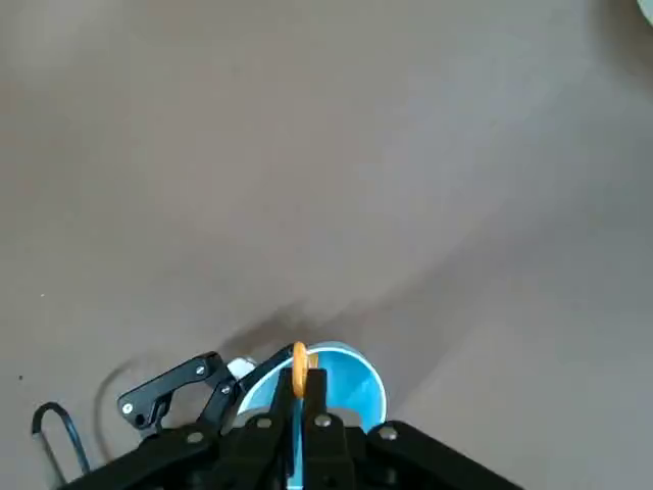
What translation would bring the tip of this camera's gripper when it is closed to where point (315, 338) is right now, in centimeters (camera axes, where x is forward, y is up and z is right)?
(14.1, -1.4, -0.1)

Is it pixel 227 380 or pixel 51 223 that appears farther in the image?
pixel 51 223

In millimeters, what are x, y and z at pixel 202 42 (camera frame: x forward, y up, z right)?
(318, 166, -102)

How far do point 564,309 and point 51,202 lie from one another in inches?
16.24

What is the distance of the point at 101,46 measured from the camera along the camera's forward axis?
33.2 centimetres

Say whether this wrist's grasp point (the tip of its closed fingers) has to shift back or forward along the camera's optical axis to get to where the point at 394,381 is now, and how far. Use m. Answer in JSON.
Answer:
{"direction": "forward", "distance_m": 0.131}

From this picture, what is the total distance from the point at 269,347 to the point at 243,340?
2.2 centimetres

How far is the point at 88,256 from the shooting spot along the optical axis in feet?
1.074

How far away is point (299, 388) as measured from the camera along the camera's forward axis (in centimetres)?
13.2

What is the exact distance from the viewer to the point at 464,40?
0.286 meters

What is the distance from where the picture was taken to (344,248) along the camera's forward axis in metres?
0.295

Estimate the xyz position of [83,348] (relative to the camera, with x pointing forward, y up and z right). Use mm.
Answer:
(326, -85, -203)

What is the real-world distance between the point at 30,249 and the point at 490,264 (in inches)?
14.77

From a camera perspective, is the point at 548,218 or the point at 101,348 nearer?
the point at 548,218

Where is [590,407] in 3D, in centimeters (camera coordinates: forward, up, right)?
(26.6, -10.9, 17.8)

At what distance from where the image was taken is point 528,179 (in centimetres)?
27.7

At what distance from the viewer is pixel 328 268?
297 millimetres

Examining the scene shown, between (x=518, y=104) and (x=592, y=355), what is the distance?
0.595ft

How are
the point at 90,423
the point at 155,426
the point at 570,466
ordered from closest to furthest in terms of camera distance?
the point at 155,426
the point at 570,466
the point at 90,423

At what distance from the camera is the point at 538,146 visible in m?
0.276

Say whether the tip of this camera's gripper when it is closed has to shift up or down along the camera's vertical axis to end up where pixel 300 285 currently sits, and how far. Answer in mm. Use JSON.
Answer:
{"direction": "up", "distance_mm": 25}

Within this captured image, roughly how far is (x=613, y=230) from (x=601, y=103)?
0.088 meters

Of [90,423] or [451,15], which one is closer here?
[451,15]

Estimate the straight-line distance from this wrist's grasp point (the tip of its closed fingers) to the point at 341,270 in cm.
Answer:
14.5

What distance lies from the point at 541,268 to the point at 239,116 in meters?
0.251

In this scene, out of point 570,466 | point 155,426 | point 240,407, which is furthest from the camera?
point 570,466

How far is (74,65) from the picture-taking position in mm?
335
